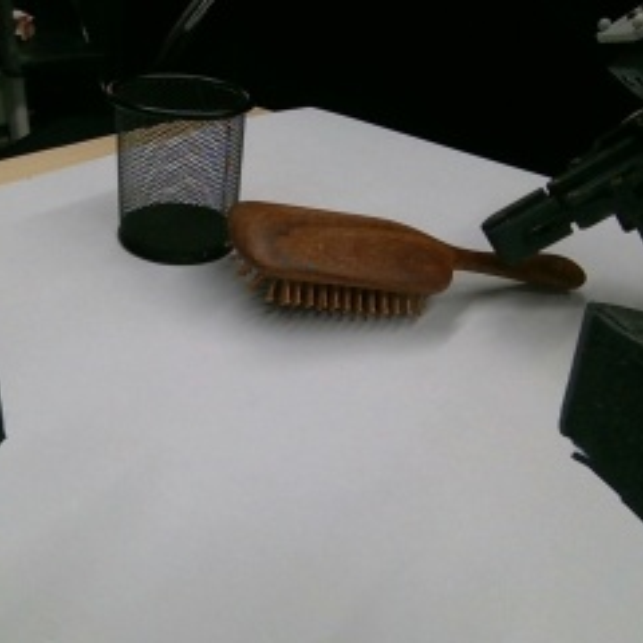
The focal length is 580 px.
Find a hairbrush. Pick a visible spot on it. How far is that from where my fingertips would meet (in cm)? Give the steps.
Where the fingertips would meet: pixel (295, 331), depth ≈ 11.2 cm
Hairbrush: pixel (338, 247), depth ≈ 32.2 cm
Forward = object depth - fingertip depth = 32.2 - 11.2 = 21.0 cm
Right of the fingertips ≈ 4.3 cm
Down from the fingertips ≈ -4.3 cm
Total distance = sqrt(forward^2 + right^2 + down^2) = sqrt(21.0^2 + 4.3^2 + (-4.3)^2) = 21.9 cm
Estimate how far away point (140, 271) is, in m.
0.37
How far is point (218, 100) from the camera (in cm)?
37.4
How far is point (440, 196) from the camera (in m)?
0.52
